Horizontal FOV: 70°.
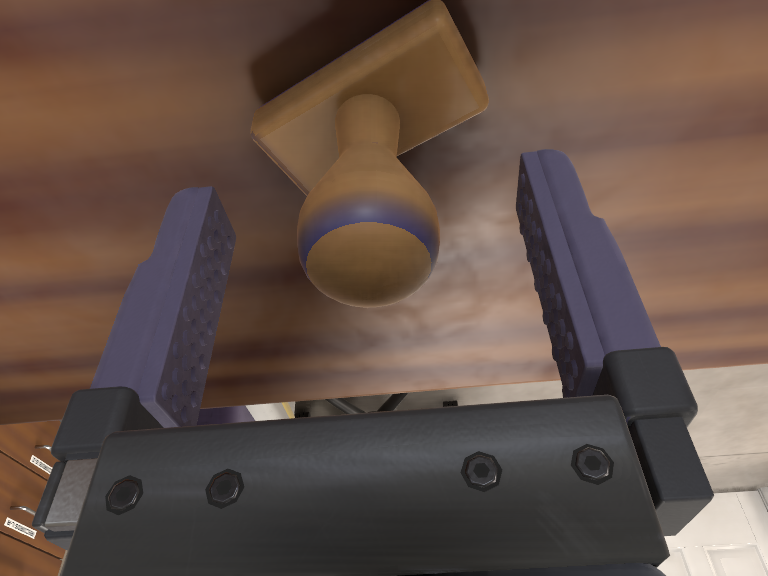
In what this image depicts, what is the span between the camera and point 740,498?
102.60 inches

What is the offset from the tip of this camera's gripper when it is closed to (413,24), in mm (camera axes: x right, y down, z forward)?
(11, -43, 4)

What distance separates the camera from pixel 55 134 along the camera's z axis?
0.17 m

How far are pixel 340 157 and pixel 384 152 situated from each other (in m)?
0.01

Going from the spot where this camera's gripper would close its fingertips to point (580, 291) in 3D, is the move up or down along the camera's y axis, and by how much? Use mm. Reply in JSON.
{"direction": "down", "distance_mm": 22}

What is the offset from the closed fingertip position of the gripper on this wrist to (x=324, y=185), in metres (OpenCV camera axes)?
(-0.009, 0.001, -0.016)

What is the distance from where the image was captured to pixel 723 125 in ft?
0.56

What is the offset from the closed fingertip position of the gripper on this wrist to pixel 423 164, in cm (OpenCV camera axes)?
(1.7, -1.9, 5.2)

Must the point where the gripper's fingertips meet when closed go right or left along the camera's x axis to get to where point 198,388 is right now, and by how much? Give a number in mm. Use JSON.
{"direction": "left", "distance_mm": 33}

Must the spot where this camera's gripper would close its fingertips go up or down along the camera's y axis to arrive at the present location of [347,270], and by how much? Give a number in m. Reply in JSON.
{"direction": "down", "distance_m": 0.018}

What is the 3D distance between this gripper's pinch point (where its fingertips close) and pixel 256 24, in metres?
0.06

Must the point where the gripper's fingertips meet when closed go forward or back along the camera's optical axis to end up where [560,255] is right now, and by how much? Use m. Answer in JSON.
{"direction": "back", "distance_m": 0.030}

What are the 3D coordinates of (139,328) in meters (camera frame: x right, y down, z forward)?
(-0.044, 0.007, 0.098)

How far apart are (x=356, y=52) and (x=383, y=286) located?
0.07m

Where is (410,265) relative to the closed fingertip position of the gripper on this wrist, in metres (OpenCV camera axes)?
(0.009, 0.017, -0.018)

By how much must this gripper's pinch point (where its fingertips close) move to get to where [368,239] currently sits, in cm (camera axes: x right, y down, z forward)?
(0.1, 1.2, -2.3)

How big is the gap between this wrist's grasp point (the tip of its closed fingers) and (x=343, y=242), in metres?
0.03

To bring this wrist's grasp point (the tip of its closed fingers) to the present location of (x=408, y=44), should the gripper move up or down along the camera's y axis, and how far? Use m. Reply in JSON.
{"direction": "up", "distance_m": 0.038}

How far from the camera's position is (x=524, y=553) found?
0.06m
